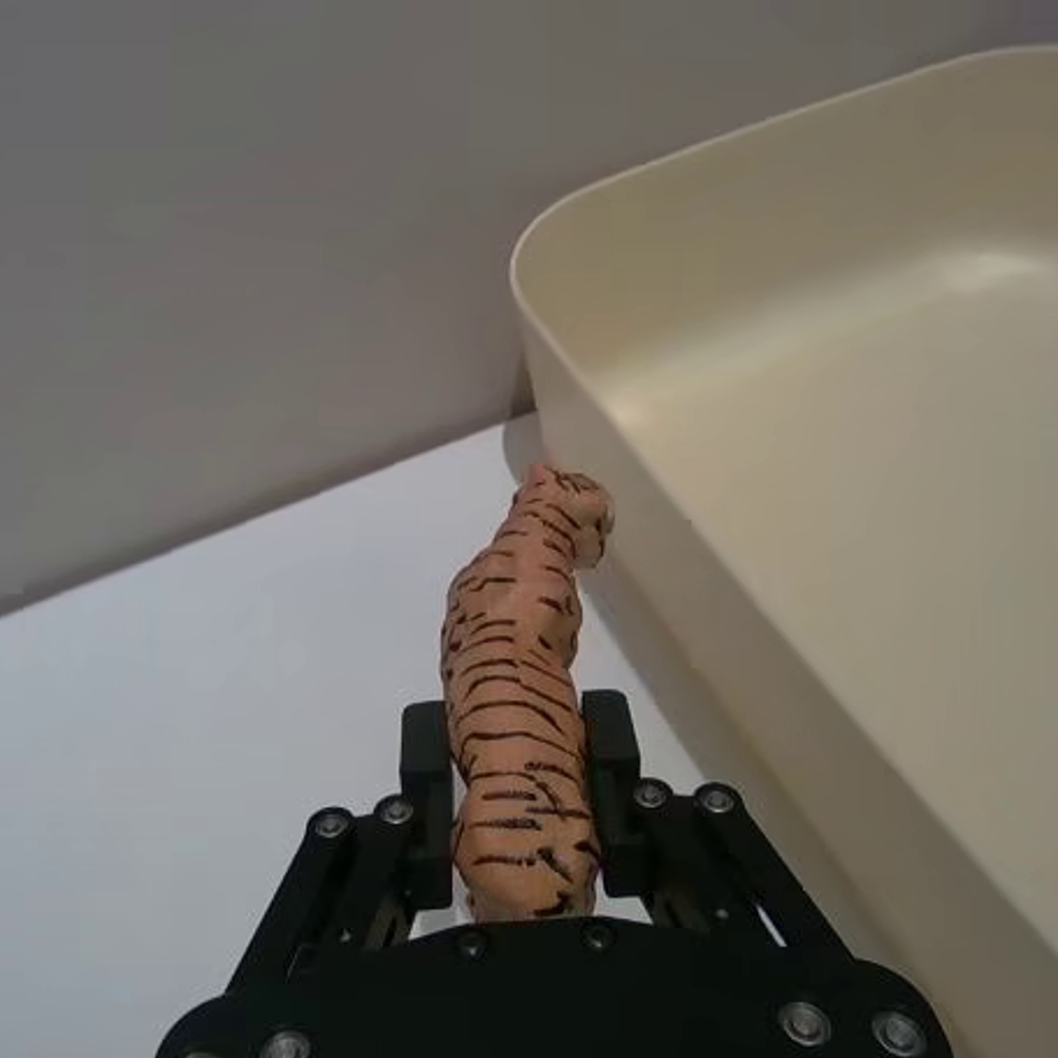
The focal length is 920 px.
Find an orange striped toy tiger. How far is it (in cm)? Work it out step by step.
Pixel: (520, 697)
Opposite edges: (444, 691), (579, 695)
Apparent size = sqrt((579 - 444)**2 + (695 - 691)**2) = 135 px
True size ~ 2.4 cm
Depth = focal length * true size / apparent size = 920 * 2.4 / 135 = 16.4 cm
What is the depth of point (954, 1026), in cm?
19.2
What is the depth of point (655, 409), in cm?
33.6
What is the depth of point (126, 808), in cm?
25.9
